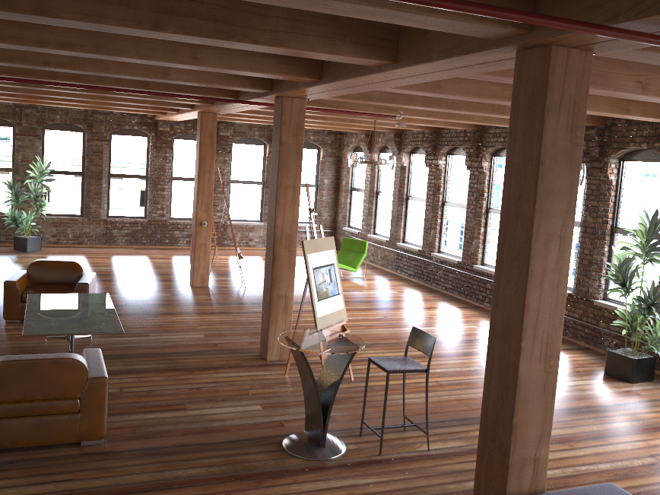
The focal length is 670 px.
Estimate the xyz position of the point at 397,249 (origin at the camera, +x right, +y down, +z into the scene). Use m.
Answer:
(1.49, 0.03, 14.96)

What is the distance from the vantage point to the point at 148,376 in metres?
7.11

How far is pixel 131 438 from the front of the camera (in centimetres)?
559

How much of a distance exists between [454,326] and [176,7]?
7.37 metres

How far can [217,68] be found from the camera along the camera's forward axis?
19.0 ft

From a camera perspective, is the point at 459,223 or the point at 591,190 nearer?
the point at 591,190

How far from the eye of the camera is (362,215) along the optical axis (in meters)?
16.6

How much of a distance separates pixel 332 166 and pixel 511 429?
569 inches

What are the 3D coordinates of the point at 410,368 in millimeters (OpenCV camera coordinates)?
(671, 1012, 5684)

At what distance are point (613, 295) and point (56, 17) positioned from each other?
8.18m

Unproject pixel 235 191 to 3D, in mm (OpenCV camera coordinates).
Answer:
(-2416, -1437, 17115)

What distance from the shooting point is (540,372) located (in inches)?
151

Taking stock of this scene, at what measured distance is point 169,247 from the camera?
1649cm

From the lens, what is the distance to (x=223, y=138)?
16.6 meters

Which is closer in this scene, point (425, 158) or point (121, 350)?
point (121, 350)

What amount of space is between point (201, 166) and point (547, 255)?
8.81m

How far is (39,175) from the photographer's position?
14493 mm

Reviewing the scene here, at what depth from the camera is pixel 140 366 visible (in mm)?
7411

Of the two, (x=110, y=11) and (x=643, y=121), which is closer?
(x=110, y=11)

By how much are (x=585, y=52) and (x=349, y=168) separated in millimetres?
13954

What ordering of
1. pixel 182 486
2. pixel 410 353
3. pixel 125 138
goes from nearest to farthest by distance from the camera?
pixel 182 486, pixel 410 353, pixel 125 138

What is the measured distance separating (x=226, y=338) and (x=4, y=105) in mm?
9292

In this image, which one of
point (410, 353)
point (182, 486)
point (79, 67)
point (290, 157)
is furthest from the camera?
point (410, 353)
